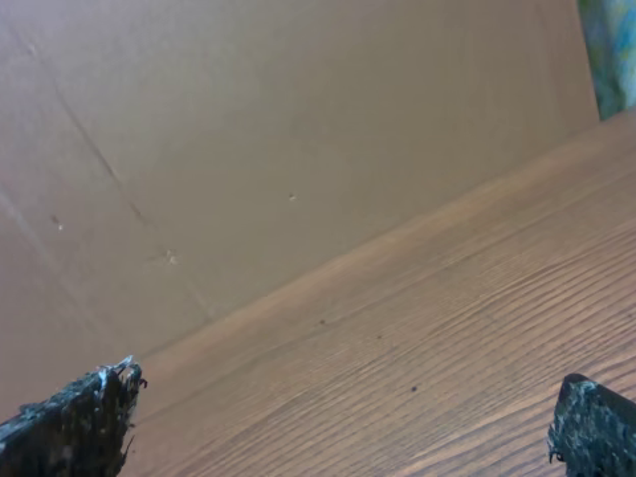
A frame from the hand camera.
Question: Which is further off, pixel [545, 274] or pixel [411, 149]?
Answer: pixel [411, 149]

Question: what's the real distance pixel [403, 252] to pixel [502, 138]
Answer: 239 mm

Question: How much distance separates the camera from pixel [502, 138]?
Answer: 615 mm

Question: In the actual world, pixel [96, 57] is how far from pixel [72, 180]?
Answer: 159 mm

